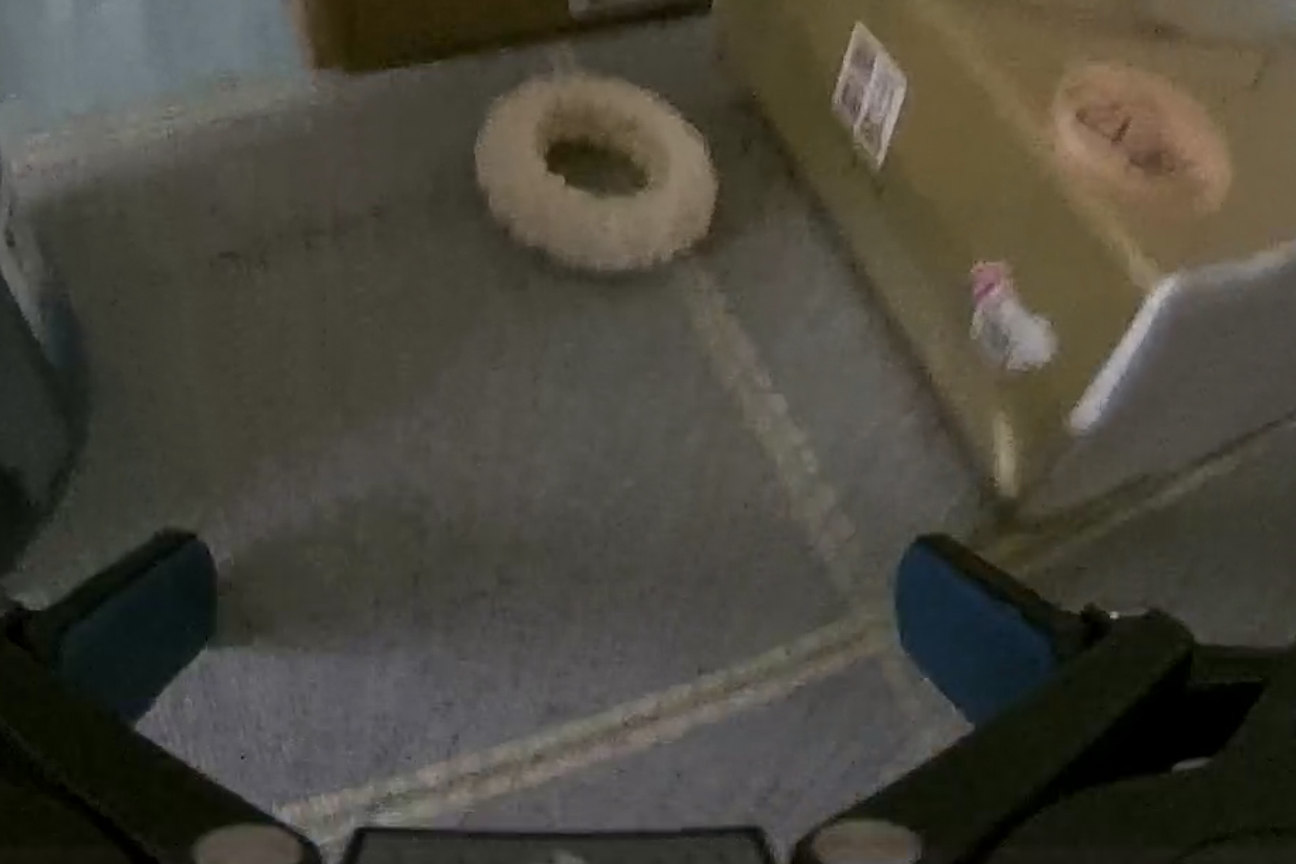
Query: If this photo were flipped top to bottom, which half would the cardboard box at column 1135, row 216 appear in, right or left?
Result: right
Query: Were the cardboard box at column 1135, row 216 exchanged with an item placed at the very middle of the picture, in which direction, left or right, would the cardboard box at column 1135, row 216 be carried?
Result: left
